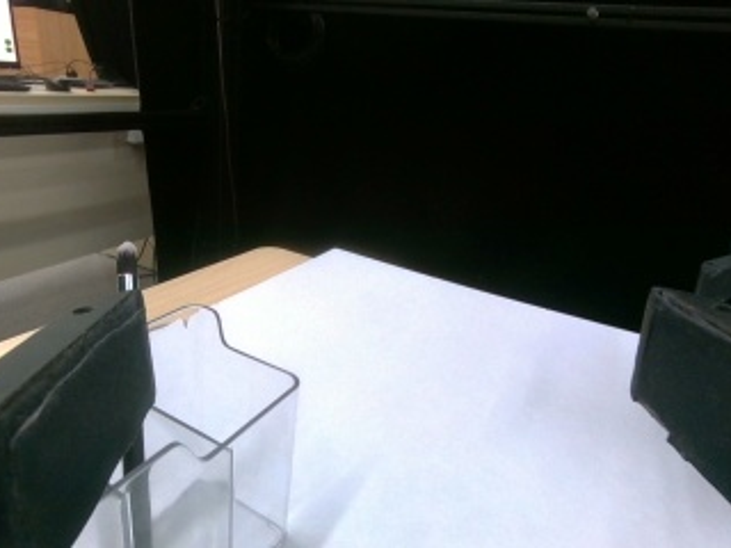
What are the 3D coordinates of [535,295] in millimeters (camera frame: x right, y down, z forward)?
(402, 52, 1195)

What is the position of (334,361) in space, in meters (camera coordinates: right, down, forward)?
(-0.023, 0.066, 0.371)

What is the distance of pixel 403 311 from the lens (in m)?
0.462

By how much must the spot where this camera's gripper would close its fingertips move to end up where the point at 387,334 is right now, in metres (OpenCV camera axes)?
(0.013, 0.043, 0.306)

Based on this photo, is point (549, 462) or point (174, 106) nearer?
point (549, 462)

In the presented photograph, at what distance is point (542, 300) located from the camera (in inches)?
46.79

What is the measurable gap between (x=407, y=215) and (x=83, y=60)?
5.078 feet

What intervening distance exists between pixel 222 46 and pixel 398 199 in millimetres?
601

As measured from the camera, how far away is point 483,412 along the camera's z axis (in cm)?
33.6

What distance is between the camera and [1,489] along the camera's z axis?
51mm

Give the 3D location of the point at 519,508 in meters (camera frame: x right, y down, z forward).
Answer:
(0.081, 0.123, 0.263)

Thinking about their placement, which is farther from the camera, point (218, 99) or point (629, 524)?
point (218, 99)

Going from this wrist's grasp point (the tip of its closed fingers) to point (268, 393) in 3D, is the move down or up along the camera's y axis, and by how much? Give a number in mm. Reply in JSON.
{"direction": "down", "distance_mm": 43}

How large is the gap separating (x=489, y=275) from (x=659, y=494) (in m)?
0.966

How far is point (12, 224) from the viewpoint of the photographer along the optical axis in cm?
134.1

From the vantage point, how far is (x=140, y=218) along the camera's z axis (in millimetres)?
1726

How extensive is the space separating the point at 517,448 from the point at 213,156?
125.3cm

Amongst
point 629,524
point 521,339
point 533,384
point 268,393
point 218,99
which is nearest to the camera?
point 268,393

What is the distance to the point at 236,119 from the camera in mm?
1352

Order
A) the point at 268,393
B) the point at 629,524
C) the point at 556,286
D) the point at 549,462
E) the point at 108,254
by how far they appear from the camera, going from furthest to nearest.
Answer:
the point at 108,254, the point at 556,286, the point at 549,462, the point at 629,524, the point at 268,393

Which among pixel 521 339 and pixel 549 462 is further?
pixel 521 339

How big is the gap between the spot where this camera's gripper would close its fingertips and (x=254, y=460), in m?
0.099

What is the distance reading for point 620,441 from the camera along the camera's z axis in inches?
12.75

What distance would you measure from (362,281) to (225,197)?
102.1cm

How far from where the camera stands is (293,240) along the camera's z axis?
1.511 metres

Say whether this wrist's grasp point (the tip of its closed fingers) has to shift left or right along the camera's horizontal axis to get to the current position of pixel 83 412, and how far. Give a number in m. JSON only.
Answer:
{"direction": "left", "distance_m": 0.043}

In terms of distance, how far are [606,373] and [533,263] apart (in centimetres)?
80.4
